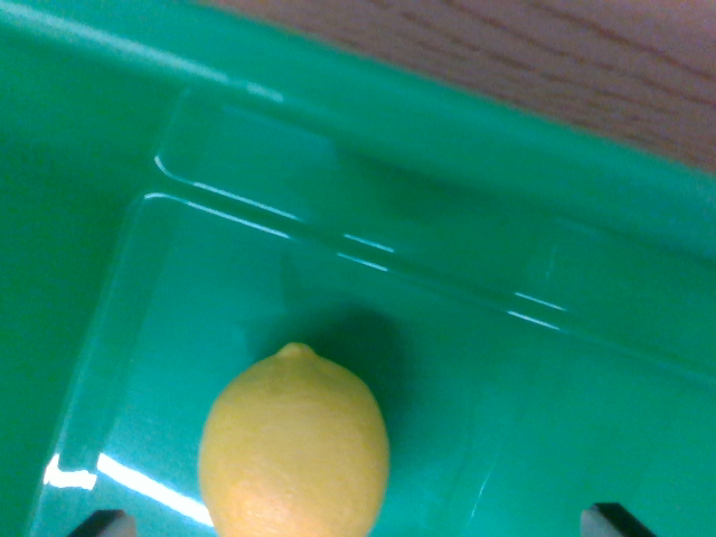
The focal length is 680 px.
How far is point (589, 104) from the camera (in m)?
0.220
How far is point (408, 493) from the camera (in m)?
0.225
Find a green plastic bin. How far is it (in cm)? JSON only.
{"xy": [227, 189], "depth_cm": 21.8}
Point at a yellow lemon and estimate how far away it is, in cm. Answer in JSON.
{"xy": [294, 455], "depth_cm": 17.4}
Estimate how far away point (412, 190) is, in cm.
21.8
